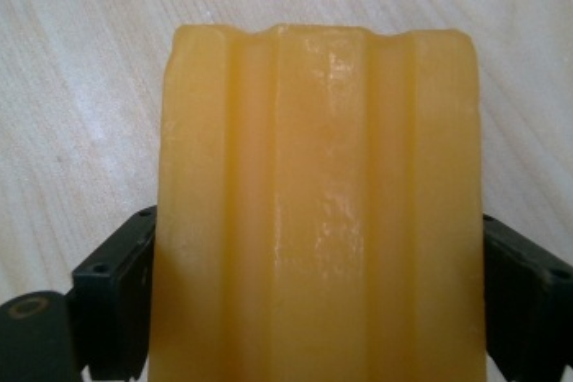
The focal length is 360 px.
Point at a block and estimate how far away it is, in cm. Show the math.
Location: (320, 213)
Edge pixels: (159, 209), (482, 209)
Span in the image = 482 - 159 = 323 px
Physical span ≈ 6.9 cm
Distance from the camera = focal length × physical span / span in the image = 360 × 6.9 / 323 = 7.7 cm
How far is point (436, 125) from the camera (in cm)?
7.7
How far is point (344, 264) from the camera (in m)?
0.073
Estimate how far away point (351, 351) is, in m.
0.072
